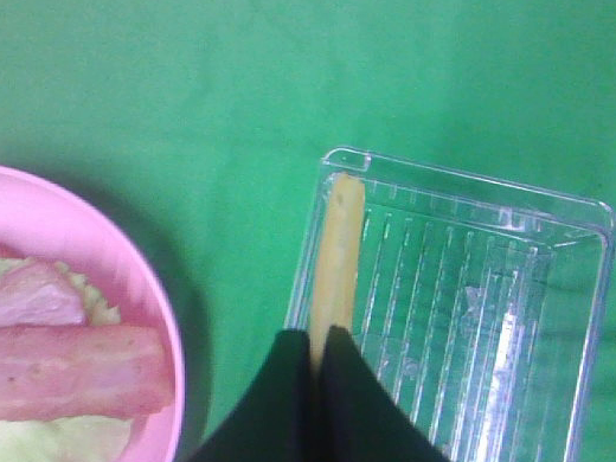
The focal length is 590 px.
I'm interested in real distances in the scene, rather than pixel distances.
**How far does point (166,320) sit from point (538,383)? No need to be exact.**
About 19 cm

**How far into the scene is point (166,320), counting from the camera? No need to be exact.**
About 27 cm

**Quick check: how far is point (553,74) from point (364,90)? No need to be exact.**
About 10 cm

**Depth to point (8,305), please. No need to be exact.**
About 27 cm

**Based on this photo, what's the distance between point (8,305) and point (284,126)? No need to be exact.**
About 15 cm

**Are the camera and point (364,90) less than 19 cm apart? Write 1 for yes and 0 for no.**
0

